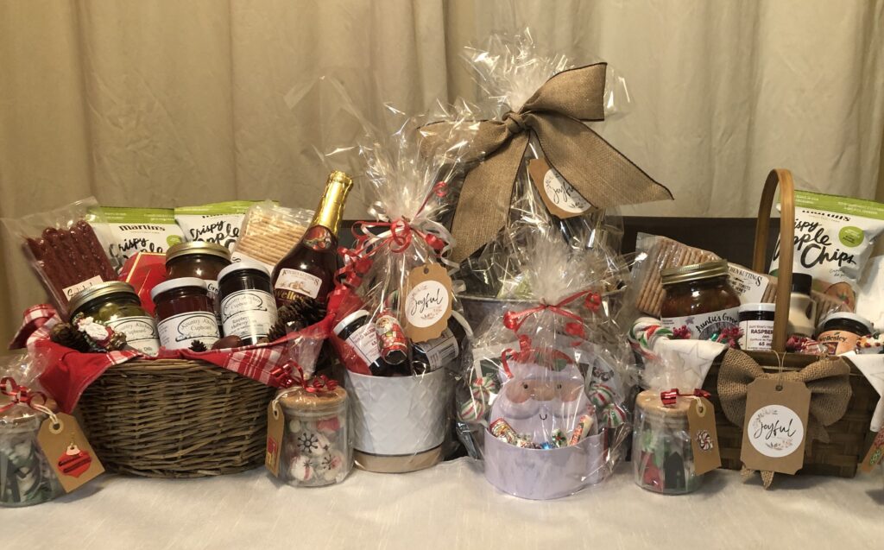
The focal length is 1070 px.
### what length is the wicker gift basket near column 177, row 401
A) 1.0 feet B) 2.0 feet
A) 1.0 feet

### Before I pick it up, is the cellophane wrapped gift basket near column 401, row 300 wider than 0.7 feet?
A) Yes B) No
B) No

### How long is the cellophane wrapped gift basket near column 401, row 300 please?
A) 2.4 feet B) 1.5 feet C) 3.7 feet D) 5.8 feet
B) 1.5 feet

### Is the clear cellophane wrap near column 551, row 362's width bigger than 1 foot?
A) Yes B) No
B) No

